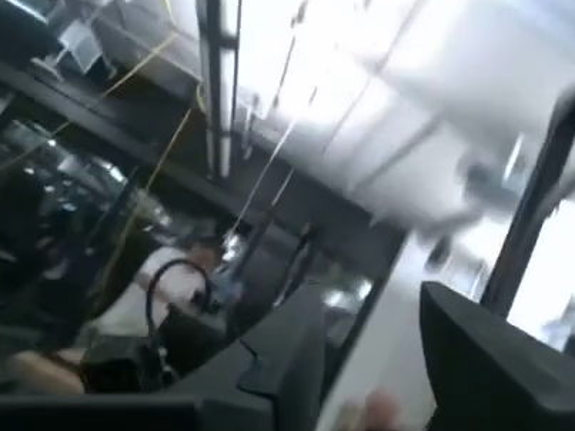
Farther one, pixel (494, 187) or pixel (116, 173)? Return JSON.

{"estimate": "pixel (116, 173)"}

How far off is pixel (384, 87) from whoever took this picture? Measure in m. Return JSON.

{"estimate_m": 2.99}

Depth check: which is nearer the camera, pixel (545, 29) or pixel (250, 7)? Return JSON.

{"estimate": "pixel (545, 29)"}

